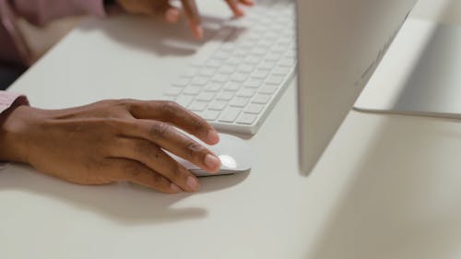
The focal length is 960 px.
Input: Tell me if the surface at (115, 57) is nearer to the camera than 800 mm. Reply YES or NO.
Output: NO.
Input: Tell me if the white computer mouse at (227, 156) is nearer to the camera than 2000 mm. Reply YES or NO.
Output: YES.
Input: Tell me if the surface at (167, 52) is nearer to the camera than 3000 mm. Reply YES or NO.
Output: YES.
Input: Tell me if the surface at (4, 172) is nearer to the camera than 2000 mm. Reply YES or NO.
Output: YES.
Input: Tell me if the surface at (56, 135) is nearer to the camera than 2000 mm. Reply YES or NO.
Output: YES.
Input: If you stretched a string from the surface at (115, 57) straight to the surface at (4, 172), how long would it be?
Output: Best guess: 23.3 cm.
